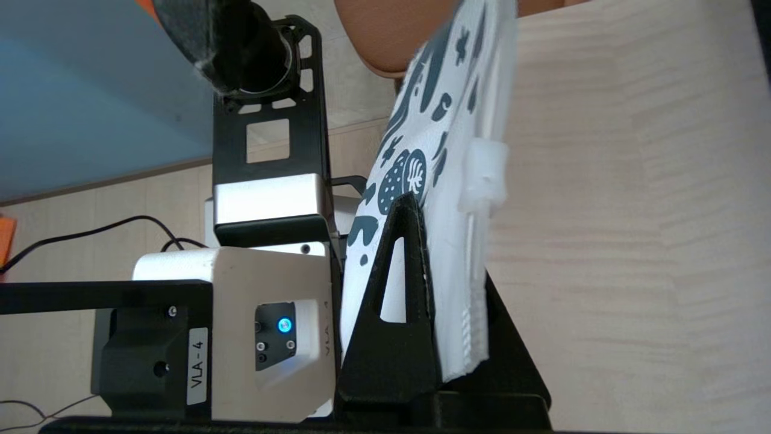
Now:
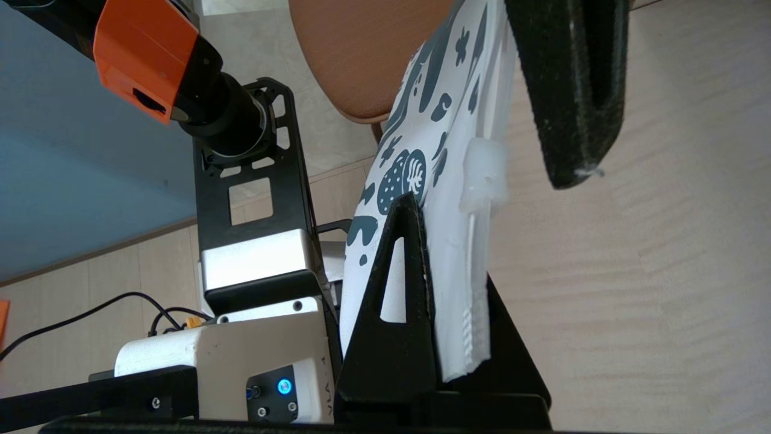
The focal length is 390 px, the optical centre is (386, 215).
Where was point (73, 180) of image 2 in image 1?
[88, 104]
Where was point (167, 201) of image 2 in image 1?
[179, 137]
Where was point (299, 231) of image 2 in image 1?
[314, 176]
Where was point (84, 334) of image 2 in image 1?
[88, 260]
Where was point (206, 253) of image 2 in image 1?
[219, 187]
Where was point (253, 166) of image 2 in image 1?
[273, 106]
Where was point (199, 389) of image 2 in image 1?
[214, 305]
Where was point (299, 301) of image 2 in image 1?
[307, 245]
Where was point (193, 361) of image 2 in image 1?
[210, 278]
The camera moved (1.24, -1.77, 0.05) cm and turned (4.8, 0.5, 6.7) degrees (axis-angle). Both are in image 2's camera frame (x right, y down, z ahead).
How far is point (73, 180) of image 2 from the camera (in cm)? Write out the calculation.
In image 1: (88, 104)
Lens distortion: small
Corrected for the turn = (88, 104) rotated by (-4.8, -0.5, -6.7) degrees = (79, 173)
Disparity in y = 173 − 180 = -7 px, too small to triangulate
Depth by eye ≈ 94.4 cm
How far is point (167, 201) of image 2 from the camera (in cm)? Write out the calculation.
In image 1: (179, 137)
Lens distortion: small
Corrected for the turn = (179, 137) rotated by (-4.8, -0.5, -6.7) degrees = (171, 195)
Disparity in y = 195 − 201 = -6 px, too small to triangulate
Depth by eye ≈ 116.8 cm
